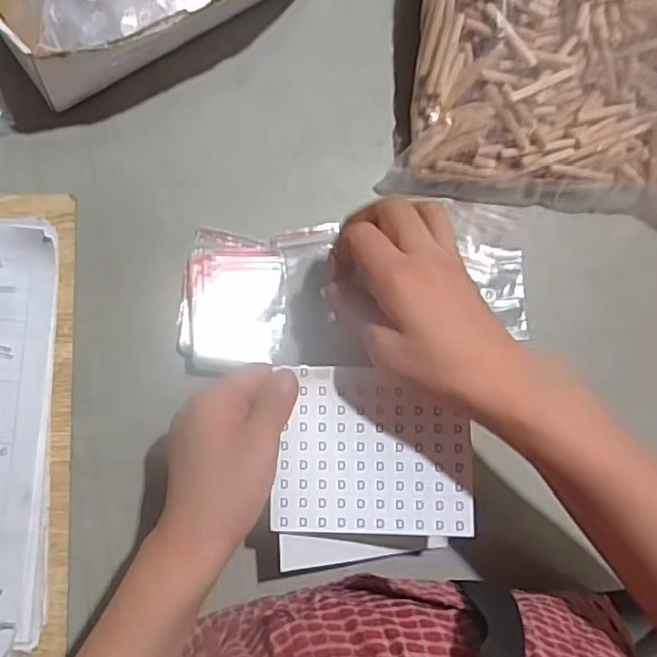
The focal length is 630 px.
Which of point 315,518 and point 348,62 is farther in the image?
point 348,62

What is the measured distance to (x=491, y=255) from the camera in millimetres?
480

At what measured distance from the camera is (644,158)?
49.7 cm

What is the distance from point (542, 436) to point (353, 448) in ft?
0.36

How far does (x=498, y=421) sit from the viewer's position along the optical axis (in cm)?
34.3

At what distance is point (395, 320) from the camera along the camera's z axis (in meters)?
0.35

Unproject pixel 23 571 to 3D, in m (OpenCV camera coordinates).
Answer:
(-0.206, 0.164, 0.381)

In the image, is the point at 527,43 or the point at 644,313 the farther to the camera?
the point at 644,313

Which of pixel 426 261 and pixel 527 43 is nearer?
pixel 426 261

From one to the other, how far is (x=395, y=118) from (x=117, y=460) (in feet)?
1.05

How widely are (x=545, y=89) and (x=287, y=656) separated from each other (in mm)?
390

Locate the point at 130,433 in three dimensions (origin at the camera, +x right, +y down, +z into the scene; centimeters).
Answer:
(-14.2, 7.6, 42.0)

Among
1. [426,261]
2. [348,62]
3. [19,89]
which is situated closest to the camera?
[426,261]

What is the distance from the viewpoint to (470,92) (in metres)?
0.46

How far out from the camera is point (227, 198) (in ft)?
1.50

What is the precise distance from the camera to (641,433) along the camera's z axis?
488 mm

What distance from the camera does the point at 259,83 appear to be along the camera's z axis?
47.6cm

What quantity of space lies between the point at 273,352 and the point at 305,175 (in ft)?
0.44

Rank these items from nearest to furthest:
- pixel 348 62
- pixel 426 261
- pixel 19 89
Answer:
pixel 426 261 → pixel 19 89 → pixel 348 62

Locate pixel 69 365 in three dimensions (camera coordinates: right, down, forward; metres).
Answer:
(-0.183, 0.027, 0.414)

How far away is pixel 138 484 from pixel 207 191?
216 millimetres

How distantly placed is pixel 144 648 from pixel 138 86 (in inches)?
14.70

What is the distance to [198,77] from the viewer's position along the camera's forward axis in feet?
1.53
